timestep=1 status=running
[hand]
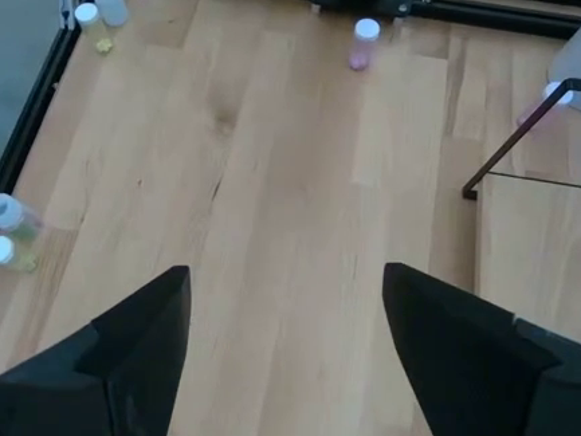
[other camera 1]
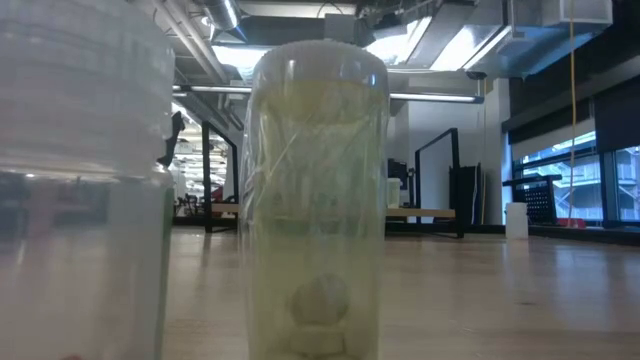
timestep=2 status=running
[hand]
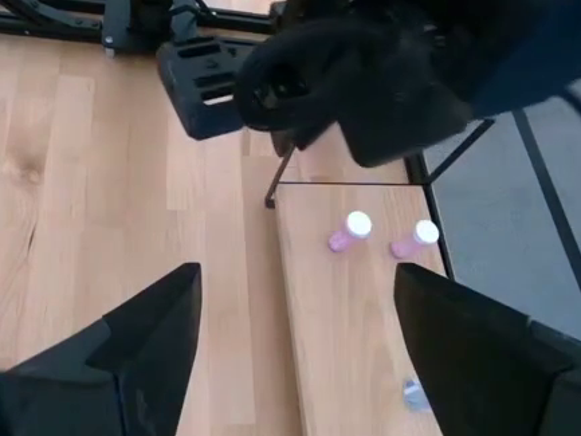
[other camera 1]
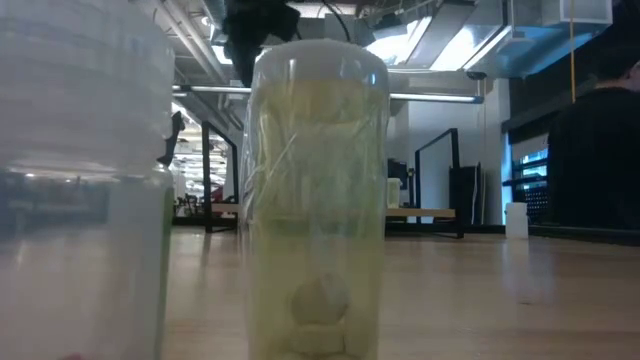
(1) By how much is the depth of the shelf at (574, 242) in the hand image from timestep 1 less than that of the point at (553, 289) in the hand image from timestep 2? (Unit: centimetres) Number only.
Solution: 135.9
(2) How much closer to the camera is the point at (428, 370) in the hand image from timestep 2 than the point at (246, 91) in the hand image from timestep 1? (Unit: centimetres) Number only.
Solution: 43.9
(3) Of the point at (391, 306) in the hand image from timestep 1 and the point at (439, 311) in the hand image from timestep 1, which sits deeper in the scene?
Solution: point at (391, 306) in the hand image from timestep 1
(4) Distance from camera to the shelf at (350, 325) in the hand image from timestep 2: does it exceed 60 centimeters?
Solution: No.
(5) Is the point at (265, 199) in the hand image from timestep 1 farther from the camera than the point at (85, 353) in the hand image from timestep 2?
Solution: Yes.
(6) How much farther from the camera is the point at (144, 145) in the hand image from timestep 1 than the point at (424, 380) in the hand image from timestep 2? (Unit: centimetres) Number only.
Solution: 40.9
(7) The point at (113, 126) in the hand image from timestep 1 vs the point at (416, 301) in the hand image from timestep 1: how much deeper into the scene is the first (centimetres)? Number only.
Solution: 41.4
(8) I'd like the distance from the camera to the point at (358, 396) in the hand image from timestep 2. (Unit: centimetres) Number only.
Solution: 44.5
